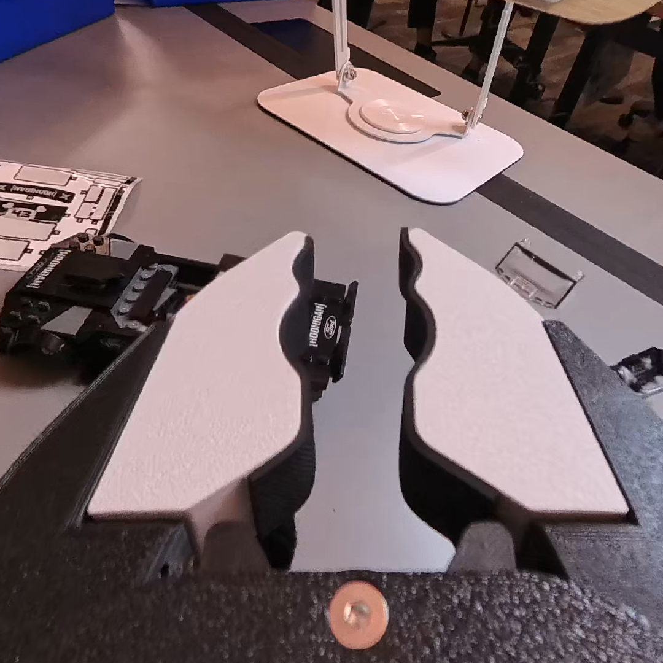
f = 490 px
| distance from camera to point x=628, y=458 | 7 cm |
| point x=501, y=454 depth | 7 cm |
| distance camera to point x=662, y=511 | 6 cm |
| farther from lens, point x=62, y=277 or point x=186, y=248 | point x=186, y=248 |
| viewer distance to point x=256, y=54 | 52 cm |
